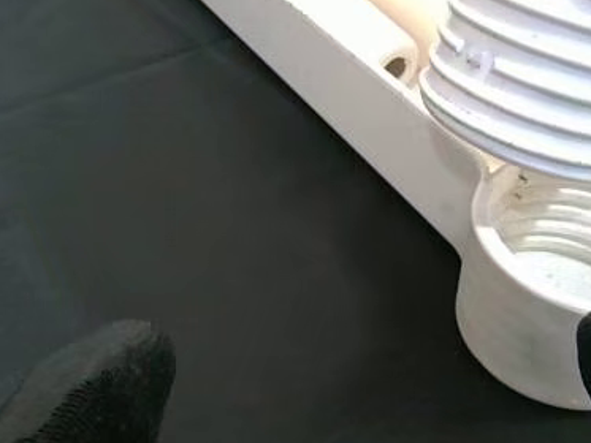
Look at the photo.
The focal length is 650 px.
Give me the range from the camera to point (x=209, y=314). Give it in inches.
The range from the camera to point (x=209, y=314) is 7.2 inches.
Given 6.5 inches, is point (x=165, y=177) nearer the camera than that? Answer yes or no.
no
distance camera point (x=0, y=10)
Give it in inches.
Point (x=0, y=10) appears at a camera distance of 12.4 inches.
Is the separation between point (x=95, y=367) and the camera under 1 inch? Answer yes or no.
no
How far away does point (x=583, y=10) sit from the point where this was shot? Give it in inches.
In camera coordinates, point (x=583, y=10) has a depth of 4.0 inches.
